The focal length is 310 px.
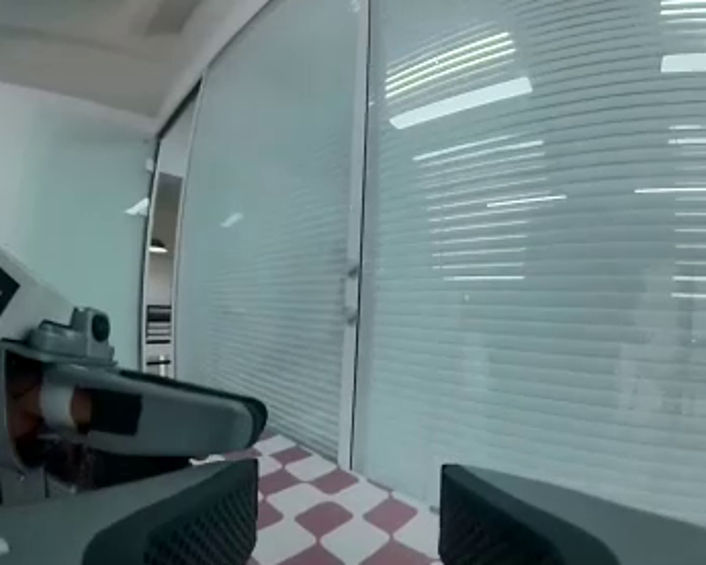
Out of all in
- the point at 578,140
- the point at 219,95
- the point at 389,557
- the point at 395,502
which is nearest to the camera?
the point at 389,557

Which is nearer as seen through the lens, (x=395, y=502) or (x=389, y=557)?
(x=389, y=557)

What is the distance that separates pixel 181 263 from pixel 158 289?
112.8 centimetres

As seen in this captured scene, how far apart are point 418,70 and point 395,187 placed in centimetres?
27.2

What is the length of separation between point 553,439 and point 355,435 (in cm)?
37.6

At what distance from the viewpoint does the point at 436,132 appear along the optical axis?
0.565 metres

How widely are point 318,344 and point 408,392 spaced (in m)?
0.246

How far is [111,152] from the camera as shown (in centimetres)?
198.7

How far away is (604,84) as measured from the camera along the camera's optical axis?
371 millimetres

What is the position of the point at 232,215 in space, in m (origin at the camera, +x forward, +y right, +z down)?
(1.051, -0.422, -0.239)

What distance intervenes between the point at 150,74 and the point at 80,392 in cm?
323.0

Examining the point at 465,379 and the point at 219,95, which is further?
the point at 219,95

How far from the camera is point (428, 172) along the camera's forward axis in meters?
0.567

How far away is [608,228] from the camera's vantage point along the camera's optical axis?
36.4 cm

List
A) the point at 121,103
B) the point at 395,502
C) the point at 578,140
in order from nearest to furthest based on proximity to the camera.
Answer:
the point at 578,140, the point at 395,502, the point at 121,103

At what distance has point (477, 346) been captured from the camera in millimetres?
470

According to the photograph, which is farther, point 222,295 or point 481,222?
point 222,295

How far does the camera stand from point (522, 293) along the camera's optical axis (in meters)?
0.436

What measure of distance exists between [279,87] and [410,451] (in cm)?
111.4

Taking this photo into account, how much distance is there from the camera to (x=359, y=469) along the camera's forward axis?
56.7 cm

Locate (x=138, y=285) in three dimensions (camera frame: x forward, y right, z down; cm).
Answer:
(210.3, -163.8, -0.9)

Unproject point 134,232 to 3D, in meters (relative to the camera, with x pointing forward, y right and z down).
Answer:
(2.098, -1.666, -0.418)

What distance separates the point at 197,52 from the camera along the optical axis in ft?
5.654
